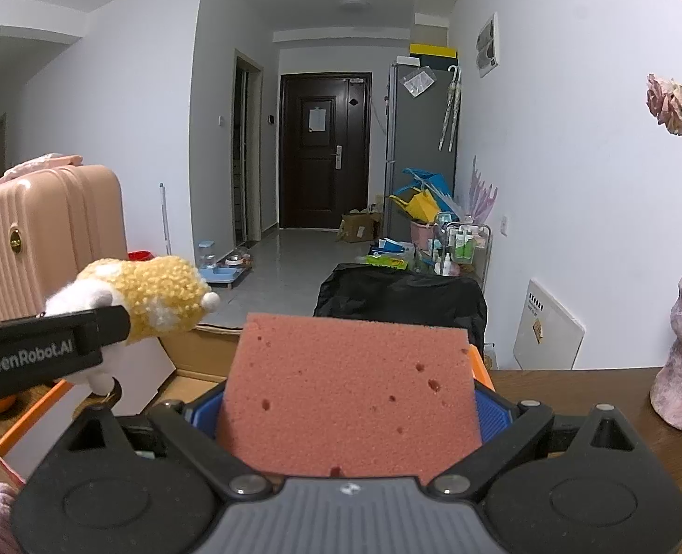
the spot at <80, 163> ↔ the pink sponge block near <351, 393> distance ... 40.3 cm
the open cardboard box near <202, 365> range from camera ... 33.7 cm
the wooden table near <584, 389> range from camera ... 31.8 cm
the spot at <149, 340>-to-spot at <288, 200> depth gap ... 429.1 cm
